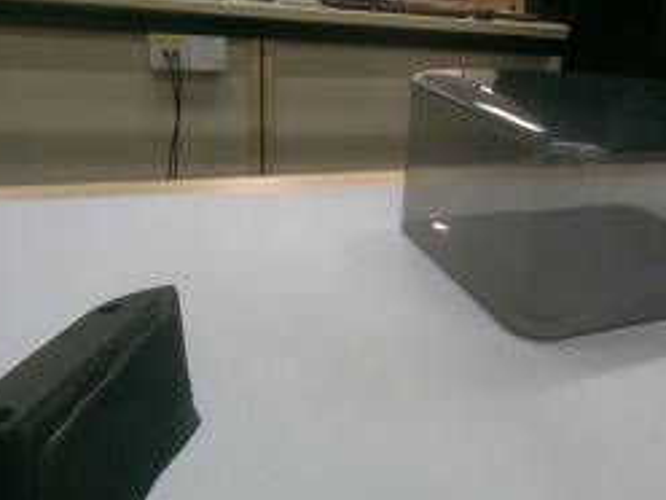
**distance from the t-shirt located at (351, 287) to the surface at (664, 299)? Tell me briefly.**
I can't spot any t-shirt.

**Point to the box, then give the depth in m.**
(619, 197), 0.254 metres

